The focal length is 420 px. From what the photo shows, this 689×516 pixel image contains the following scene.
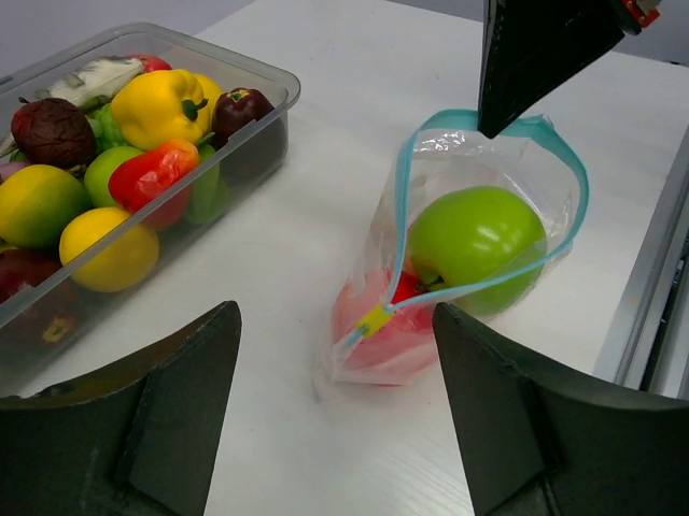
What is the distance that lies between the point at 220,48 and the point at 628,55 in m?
0.543

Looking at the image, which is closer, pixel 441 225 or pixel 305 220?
pixel 441 225

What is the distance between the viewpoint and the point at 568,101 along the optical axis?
514mm

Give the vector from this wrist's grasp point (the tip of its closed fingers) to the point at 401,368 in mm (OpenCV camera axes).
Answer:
(39, 52, 132)

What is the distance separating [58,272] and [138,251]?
0.069m

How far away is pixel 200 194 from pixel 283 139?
0.111 m

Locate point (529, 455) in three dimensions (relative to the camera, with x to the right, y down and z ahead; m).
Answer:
(0.034, 0.036, 0.078)

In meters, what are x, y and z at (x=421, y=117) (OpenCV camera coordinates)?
(0.092, -0.177, 0.513)

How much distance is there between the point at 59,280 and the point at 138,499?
270 millimetres

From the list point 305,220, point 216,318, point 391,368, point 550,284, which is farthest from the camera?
point 305,220

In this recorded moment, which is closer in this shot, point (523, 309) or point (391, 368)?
point (391, 368)

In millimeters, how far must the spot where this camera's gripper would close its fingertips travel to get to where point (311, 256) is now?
249

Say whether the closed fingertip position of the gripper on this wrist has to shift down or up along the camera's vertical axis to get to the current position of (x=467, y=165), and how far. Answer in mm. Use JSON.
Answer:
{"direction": "up", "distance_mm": 81}

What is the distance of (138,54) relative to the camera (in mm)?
528

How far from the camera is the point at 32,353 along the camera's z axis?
0.321 meters

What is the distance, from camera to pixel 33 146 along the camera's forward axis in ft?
1.208

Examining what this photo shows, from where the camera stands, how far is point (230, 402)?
0.316m

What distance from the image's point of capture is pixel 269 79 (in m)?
0.433

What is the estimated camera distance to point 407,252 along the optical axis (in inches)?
10.48

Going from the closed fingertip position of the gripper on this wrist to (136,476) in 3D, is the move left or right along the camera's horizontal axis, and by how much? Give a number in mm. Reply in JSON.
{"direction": "left", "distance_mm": 36}

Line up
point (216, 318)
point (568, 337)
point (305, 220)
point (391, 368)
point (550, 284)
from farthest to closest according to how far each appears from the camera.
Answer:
point (305, 220) → point (550, 284) → point (568, 337) → point (391, 368) → point (216, 318)

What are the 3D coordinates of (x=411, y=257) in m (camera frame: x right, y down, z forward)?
(0.041, -0.003, 0.262)

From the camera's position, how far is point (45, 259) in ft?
1.135

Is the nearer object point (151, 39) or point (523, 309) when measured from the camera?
point (523, 309)

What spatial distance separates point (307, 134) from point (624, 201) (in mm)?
350

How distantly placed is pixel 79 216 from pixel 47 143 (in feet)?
0.269

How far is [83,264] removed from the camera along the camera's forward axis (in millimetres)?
302
